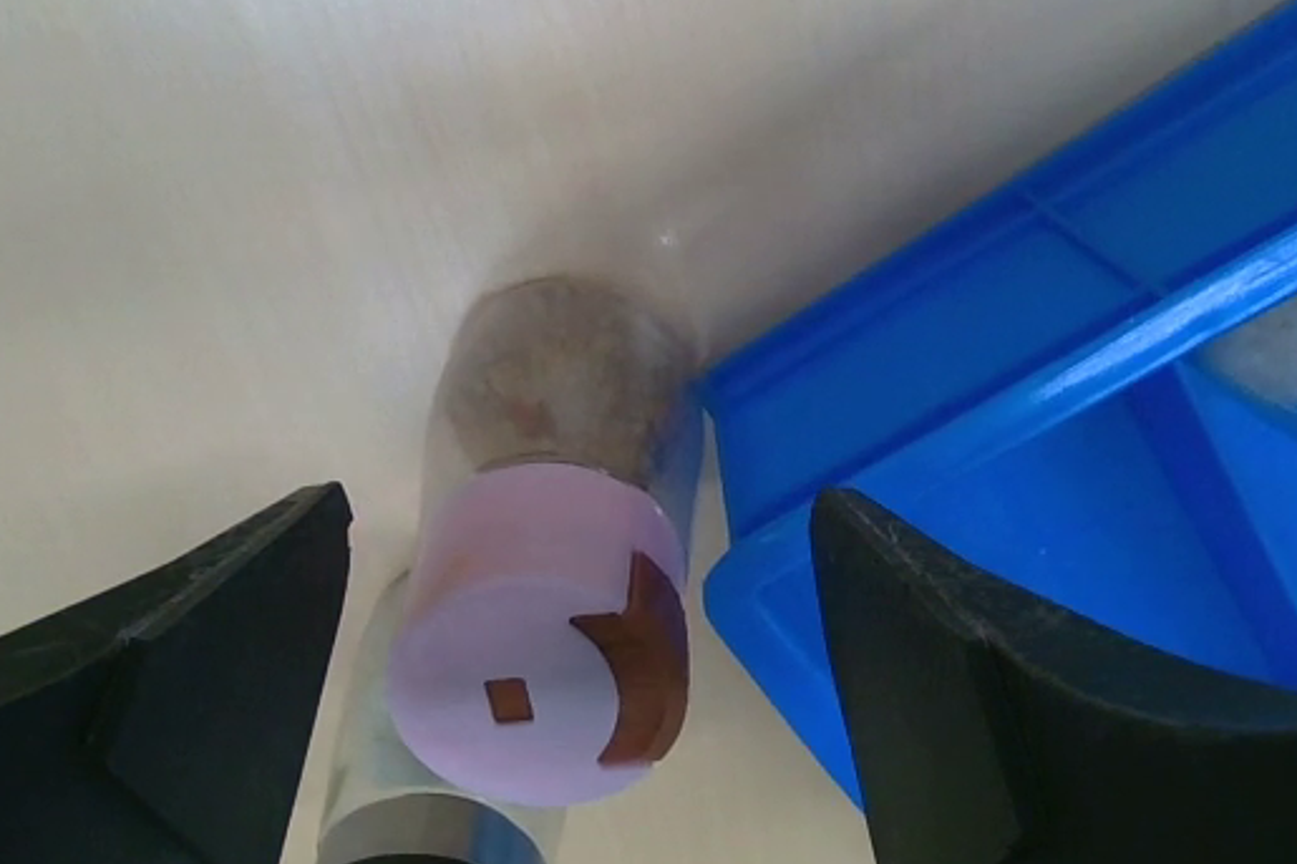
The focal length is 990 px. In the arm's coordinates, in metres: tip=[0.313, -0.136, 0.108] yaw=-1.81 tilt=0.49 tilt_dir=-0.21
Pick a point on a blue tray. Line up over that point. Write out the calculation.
Blue tray: pixel (1003, 384)
Where the gripper would land: (583, 455)
Error right in the picture ≈ 0.068 m
Error up in the picture ≈ 0.013 m
Picture right, in the arm's axes = (cos(yaw), sin(yaw)) = (cos(-1.81), sin(-1.81)) = (-0.237, -0.972)
Picture up, in the arm's axes = (-sin(yaw), cos(yaw)) = (0.972, -0.237)
Move = error right × picture right + error up × picture up = 0.068 × (-0.237, -0.972) + 0.013 × (0.972, -0.237) = (-0.003, -0.069) m
New position = tip + move = (0.313, -0.136) + (-0.003, -0.069) = (0.310, -0.205) m
Distance to move = √((-0.003)² + (-0.069)²) = 0.069 m
Lined up to begin with (within 0.02 m)? 0.069 ≥ 0.02, so no
